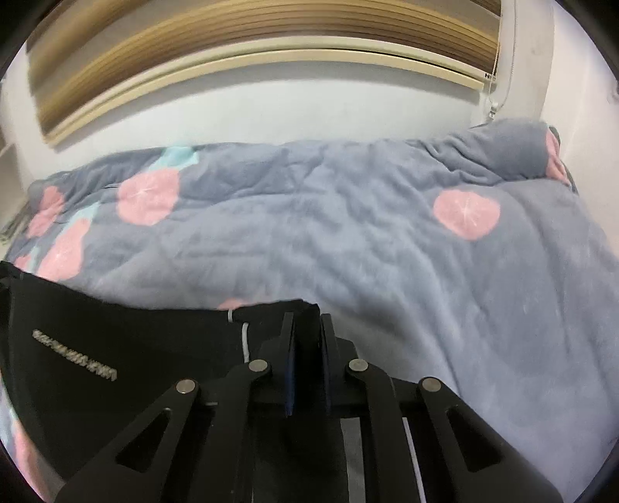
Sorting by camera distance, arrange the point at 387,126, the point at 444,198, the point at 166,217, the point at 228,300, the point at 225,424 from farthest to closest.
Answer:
the point at 387,126, the point at 166,217, the point at 444,198, the point at 228,300, the point at 225,424

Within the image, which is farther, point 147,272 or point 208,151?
point 208,151

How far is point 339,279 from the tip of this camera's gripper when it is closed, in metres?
0.209

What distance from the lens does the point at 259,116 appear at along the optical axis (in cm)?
49.2

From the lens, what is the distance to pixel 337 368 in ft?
0.251

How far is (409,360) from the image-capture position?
0.261m

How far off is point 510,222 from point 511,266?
3.13 inches

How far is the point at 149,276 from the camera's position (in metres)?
0.350

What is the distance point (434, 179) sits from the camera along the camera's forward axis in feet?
1.334

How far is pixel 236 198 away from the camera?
1.482 ft

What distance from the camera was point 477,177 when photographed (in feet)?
1.228

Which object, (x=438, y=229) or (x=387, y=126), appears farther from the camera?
(x=387, y=126)

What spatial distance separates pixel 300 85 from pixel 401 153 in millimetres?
270

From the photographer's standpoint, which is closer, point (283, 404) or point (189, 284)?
point (283, 404)

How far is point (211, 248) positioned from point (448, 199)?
0.433 metres

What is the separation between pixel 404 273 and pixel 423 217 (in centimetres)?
12.1

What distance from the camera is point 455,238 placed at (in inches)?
13.27

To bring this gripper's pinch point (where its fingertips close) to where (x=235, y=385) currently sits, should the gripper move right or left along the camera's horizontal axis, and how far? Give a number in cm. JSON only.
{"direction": "left", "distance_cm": 2.4}

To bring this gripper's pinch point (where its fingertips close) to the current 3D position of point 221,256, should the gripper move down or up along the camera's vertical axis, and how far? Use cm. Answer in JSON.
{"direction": "up", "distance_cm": 3.8}

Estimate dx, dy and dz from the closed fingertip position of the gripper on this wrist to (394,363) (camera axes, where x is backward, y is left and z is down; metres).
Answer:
(-0.131, -0.104, 0.094)

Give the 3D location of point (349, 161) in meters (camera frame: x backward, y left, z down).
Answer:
(-0.461, -0.085, -0.197)

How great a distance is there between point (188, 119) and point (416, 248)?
23.46 inches

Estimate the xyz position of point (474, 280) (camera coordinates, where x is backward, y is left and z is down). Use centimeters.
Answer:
(-29.2, -24.8, 3.4)

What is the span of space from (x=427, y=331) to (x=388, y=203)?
23.4 centimetres

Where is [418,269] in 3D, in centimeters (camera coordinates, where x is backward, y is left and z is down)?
(-32.5, -16.2, 1.8)

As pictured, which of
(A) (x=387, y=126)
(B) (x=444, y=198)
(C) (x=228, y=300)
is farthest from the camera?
(A) (x=387, y=126)

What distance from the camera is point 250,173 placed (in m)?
0.458
